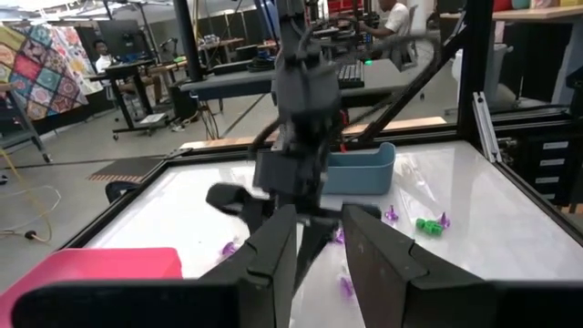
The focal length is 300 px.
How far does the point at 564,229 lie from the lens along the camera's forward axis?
374 mm

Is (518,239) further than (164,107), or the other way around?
(164,107)

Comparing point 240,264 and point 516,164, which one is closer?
point 240,264

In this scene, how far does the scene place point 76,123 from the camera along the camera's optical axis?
17.403 feet

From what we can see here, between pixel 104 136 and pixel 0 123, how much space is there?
1144 millimetres

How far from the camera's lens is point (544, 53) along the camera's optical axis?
2216mm

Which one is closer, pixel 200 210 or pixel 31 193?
pixel 200 210

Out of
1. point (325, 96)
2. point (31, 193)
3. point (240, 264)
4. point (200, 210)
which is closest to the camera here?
point (240, 264)

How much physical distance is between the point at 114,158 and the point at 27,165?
129.8 cm

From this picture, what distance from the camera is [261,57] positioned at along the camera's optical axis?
44.88 inches

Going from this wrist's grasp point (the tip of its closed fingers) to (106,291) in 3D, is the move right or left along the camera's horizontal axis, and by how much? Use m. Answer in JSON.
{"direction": "left", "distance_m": 0.033}

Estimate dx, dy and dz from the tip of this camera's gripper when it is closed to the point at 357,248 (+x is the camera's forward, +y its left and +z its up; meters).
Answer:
(-0.021, -0.009, -0.006)

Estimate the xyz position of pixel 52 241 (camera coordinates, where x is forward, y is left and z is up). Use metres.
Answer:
(2.133, 1.767, -0.549)

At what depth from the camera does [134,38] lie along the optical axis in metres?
3.971

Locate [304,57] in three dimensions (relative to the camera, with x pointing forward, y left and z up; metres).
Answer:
(0.281, -0.010, 0.104)

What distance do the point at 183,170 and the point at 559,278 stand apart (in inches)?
27.69

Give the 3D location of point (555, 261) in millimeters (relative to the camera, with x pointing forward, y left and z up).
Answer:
(332, -297, -107)

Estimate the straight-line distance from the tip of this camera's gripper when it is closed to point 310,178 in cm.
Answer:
15.6

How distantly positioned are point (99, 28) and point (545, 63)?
465.0 cm

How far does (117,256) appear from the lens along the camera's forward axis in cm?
36.7

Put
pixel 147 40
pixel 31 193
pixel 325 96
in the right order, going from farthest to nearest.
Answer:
pixel 147 40 > pixel 31 193 > pixel 325 96

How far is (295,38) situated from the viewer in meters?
0.293

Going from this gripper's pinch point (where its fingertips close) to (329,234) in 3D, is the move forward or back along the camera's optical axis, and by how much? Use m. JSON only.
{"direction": "forward", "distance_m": 0.188}

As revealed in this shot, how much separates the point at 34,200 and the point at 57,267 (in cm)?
327.2

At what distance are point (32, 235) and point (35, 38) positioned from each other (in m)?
4.110

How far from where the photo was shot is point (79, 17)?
189.45 inches

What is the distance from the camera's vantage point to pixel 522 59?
8.612 ft
